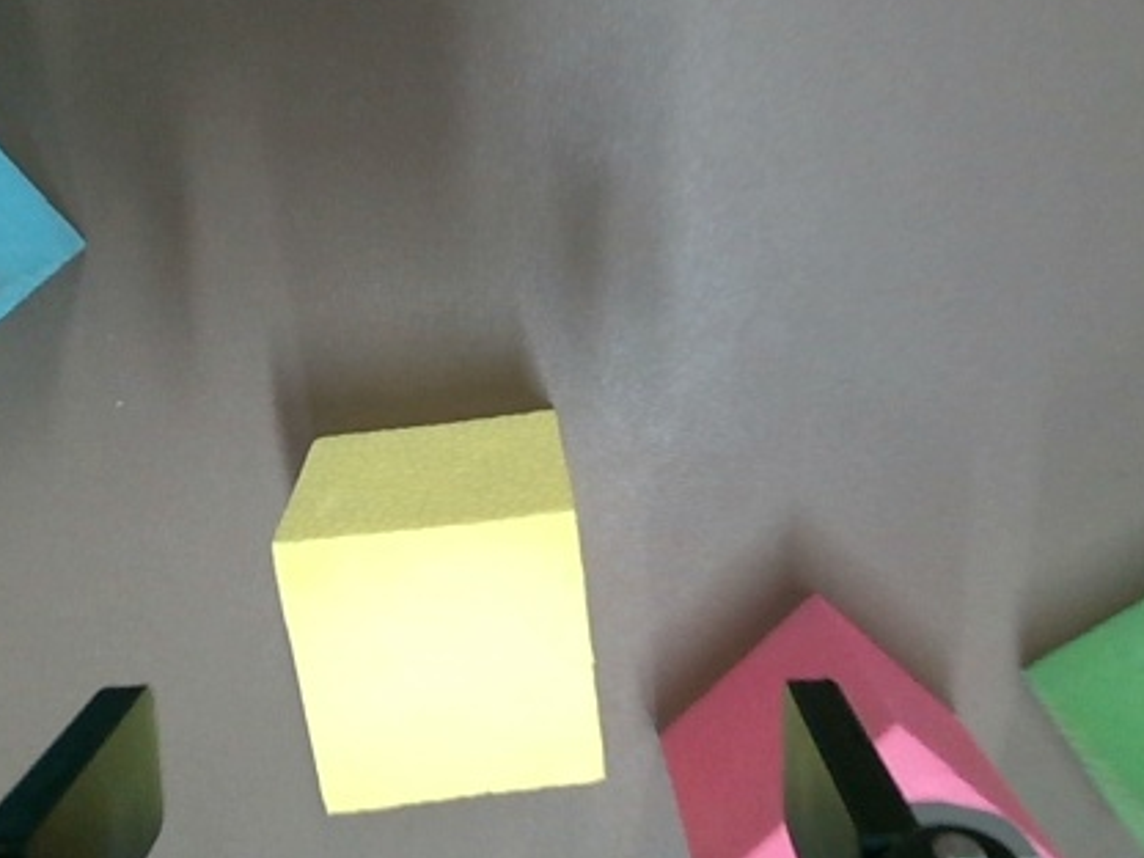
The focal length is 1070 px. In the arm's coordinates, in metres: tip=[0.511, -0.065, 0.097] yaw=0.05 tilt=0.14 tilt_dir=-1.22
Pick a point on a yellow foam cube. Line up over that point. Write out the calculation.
Yellow foam cube: pixel (430, 567)
Going straight down, the gripper lands at: (474, 565)
Gap right in the picture ~ -0.009 m
Gap up in the picture ~ -0.001 m
Picture right, in the arm's axes = (cos(yaw), sin(yaw)) = (cos(0.05), sin(0.05)) = (0.999, 0.050)
Picture up, in the arm's axes = (-sin(yaw), cos(yaw)) = (-0.050, 0.999)
Move = gap right * picture right + gap up * picture up = -0.009 * (0.999, 0.050) + (-0.001) * (-0.050, 0.999) = (-0.009, -0.001) m
New position = tip + move = (0.511, -0.065) + (-0.009, -0.001) = (0.502, -0.066) m
Length of the move = sqrt((-0.009)**2 + (-0.001)**2) = 0.009 m
Lined up already (within 0.02 m)? 0.009 < 0.02, so yes
